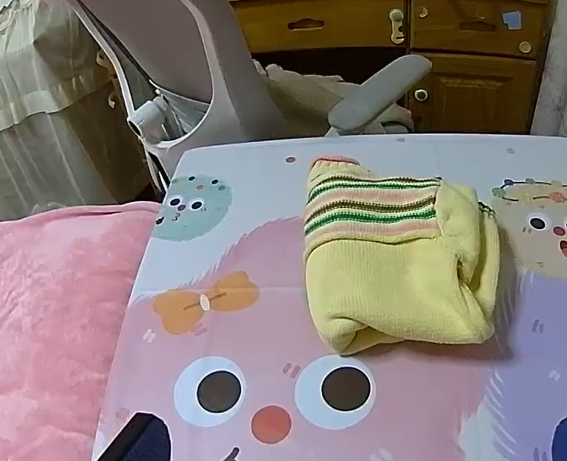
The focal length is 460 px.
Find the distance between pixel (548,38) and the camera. Approximately 959 mm.
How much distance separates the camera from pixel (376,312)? Approximately 348 mm.
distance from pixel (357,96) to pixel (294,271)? Approximately 346 mm.
